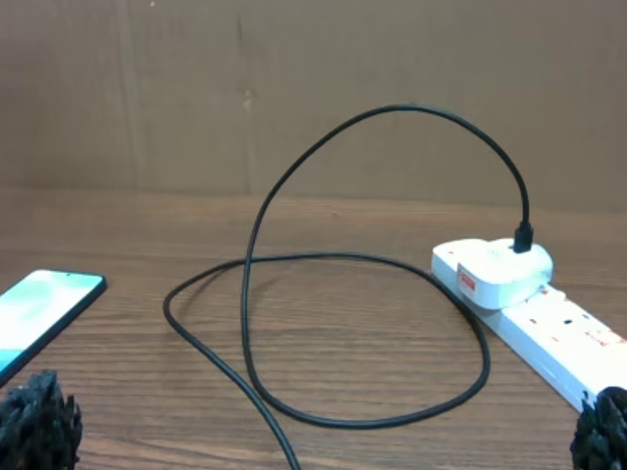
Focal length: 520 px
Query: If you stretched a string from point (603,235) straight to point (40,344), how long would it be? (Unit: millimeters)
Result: Roughly 542 mm.
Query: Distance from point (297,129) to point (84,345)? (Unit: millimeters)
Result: That's roughly 335 mm.
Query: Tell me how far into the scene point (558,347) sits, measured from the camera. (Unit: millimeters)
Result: The camera is 347 mm from point (558,347).
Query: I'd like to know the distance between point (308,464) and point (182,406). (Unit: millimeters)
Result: Straight line: 95 mm.
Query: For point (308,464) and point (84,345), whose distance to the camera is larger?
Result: It would be point (84,345).
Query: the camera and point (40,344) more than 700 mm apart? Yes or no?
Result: no
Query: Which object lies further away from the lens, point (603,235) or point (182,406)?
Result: My answer is point (603,235).
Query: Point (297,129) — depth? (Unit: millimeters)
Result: Maybe 615 mm.
